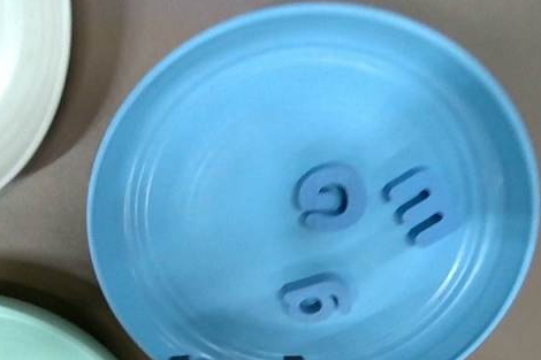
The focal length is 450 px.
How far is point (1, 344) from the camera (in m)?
0.239
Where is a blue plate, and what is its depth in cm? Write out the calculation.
Location: (183, 168)
Edge pixels: (98, 150), (534, 245)
Size in pixels = sqrt((534 - 98)^2 + (245 - 150)^2) = 446 px
True size ≈ 19.1 cm
Depth = focal length * true size / size in pixels = 450 * 19.1 / 446 = 19.3 cm
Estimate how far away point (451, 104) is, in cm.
18.6
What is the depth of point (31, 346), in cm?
23.8
